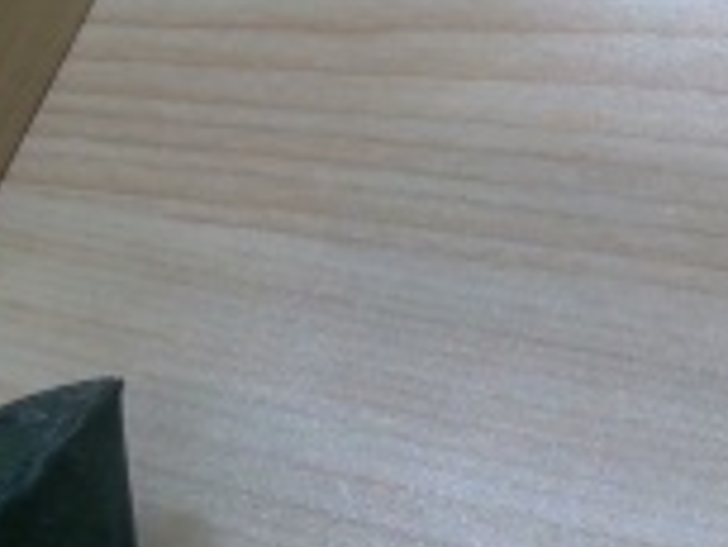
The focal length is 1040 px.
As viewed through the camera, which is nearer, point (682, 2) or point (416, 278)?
point (416, 278)

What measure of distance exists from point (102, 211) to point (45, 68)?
0.023m

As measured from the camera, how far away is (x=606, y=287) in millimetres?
115

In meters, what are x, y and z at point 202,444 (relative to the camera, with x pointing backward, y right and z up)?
(-0.109, -0.016, -0.018)

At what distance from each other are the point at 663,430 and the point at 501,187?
0.036 metres

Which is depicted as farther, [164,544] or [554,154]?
[554,154]

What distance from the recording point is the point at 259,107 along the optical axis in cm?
13.5

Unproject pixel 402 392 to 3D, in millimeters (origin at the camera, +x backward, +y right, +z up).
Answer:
(-110, 4, -13)

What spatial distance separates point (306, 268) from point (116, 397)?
3.9cm

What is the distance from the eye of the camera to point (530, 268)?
117 millimetres

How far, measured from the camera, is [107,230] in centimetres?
12.6

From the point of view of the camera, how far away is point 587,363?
0.360 feet

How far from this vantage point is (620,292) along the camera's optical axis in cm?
11.4

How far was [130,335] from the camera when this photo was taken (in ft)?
0.386

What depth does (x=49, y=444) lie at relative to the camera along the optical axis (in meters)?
0.076

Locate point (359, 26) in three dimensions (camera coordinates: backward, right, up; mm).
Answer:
(-141, 0, 32)

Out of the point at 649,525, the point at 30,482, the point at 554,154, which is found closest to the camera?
the point at 30,482

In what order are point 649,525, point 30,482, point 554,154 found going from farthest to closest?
point 554,154
point 649,525
point 30,482

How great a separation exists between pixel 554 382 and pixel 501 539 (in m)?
0.019

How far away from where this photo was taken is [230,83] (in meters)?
0.138

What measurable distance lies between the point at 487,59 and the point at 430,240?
0.029 m

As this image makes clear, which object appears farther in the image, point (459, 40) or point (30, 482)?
point (459, 40)
